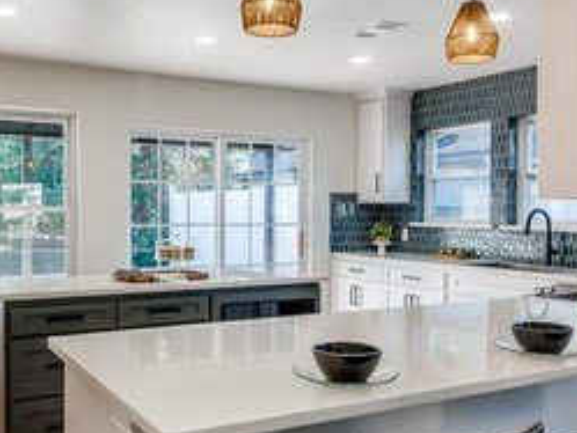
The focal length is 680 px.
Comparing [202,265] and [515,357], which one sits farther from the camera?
[202,265]

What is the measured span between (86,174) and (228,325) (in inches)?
128

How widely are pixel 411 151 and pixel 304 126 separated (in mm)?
1028

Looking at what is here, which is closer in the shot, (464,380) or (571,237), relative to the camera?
(464,380)

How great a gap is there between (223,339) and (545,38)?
1742 mm

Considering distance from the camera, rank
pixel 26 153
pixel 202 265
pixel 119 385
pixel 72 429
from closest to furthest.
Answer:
pixel 119 385, pixel 72 429, pixel 26 153, pixel 202 265

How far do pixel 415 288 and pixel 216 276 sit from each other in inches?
87.5

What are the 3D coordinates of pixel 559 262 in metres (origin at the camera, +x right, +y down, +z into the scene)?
(2.03, 0.36, 5.32)

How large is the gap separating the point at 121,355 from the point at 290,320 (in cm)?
74

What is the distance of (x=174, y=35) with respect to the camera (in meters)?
4.30

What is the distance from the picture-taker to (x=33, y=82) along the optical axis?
4931 mm

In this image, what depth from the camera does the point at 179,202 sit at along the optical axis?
5784 millimetres

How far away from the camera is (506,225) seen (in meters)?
5.65

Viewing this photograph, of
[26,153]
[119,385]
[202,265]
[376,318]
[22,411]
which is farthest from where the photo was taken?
[202,265]

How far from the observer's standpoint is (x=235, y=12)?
151 inches

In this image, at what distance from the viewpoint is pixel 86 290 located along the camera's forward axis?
3.27m

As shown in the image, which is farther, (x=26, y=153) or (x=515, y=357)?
(x=26, y=153)

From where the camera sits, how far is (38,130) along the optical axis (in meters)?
5.08

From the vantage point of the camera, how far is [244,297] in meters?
3.73

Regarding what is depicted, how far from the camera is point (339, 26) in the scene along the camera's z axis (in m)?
4.16

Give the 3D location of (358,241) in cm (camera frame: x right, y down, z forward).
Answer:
(65, 26, 670)

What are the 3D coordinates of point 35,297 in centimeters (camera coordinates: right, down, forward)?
(-121, 39, 313)

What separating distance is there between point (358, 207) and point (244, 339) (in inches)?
187
